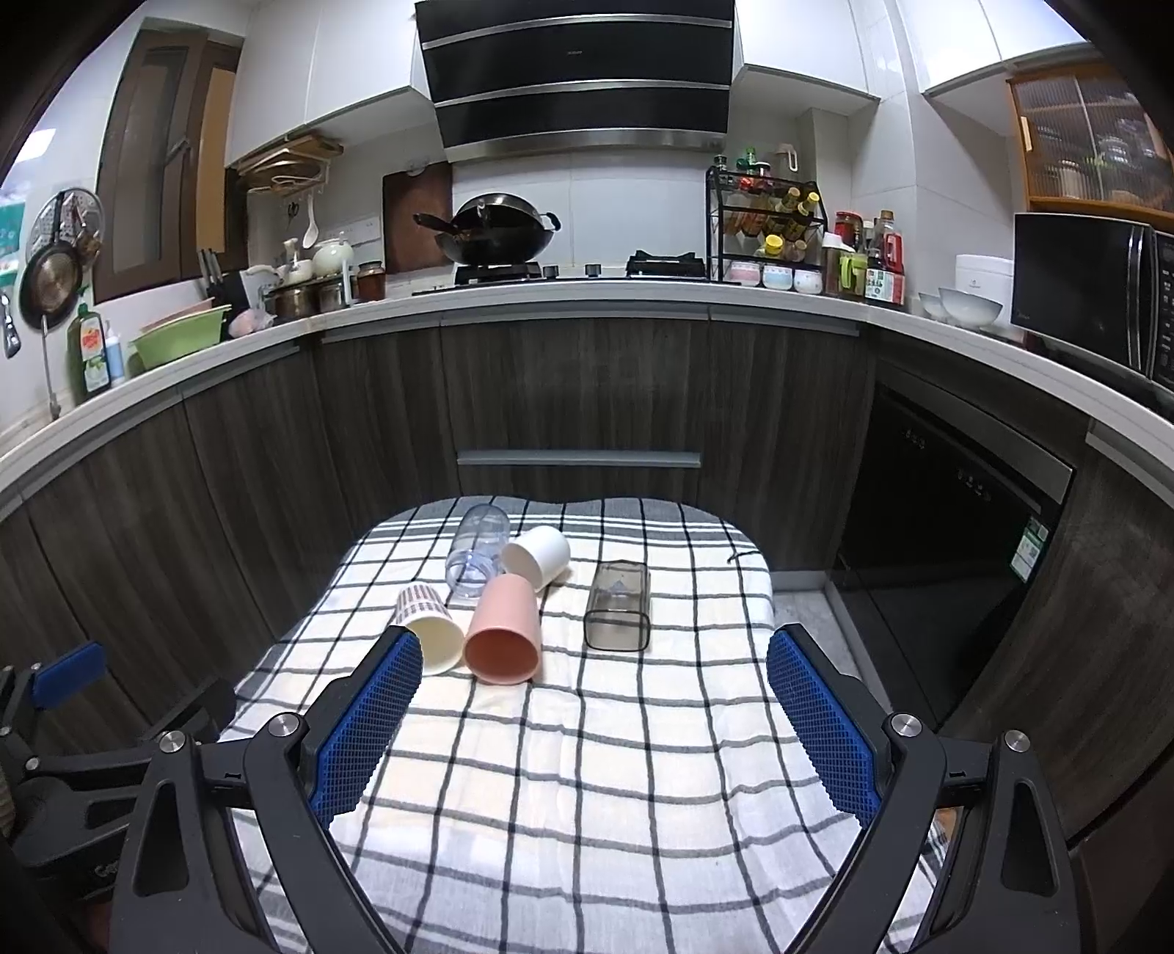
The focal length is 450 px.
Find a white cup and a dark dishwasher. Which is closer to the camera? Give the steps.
White cup: at (540, 555), depth ≈ 51.8 cm
Dark dishwasher: at (955, 501), depth ≈ 59.0 cm
Compare the depths: 51.8 < 59.0
Closer to the camera: white cup
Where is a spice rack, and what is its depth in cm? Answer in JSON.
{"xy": [739, 200], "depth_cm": 105.7}
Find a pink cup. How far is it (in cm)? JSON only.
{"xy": [503, 643], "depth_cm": 42.6}
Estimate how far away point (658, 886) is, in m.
0.225
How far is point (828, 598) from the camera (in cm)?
114.6
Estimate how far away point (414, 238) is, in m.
1.290
